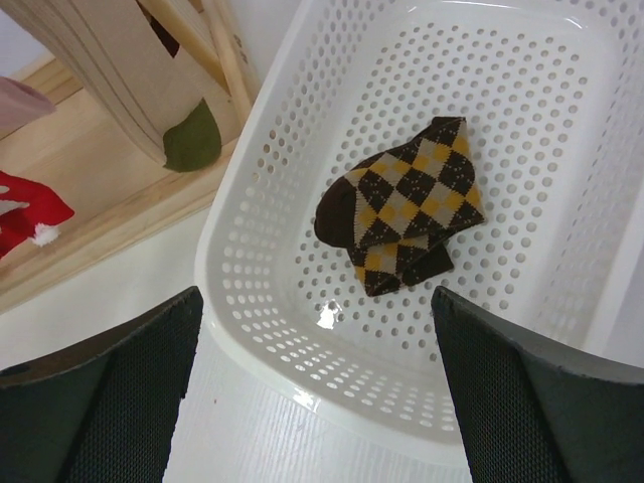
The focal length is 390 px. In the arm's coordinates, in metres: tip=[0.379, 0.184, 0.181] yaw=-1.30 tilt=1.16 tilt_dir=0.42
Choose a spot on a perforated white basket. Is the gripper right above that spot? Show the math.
Perforated white basket: pixel (544, 75)
Where the gripper would land: (384, 323)
Error right in the image ~ 0.133 m
Error up in the image ~ 0.184 m
Image right, in the arm's axes = (cos(yaw), sin(yaw)) = (cos(-1.30), sin(-1.30)) = (0.267, -0.964)
Image up, in the arm's axes = (-sin(yaw), cos(yaw)) = (0.964, 0.267)
Move = error right * image right + error up * image up = 0.133 * (0.267, -0.964) + 0.184 * (0.964, 0.267) = (0.213, -0.079) m
Target = tip + move = (0.379, 0.184) + (0.213, -0.079) = (0.592, 0.105) m
Length of the move = sqrt(0.213**2 + (-0.079)**2) = 0.227 m
Lined up (within 0.02 m)? 0.227 >= 0.02, so no
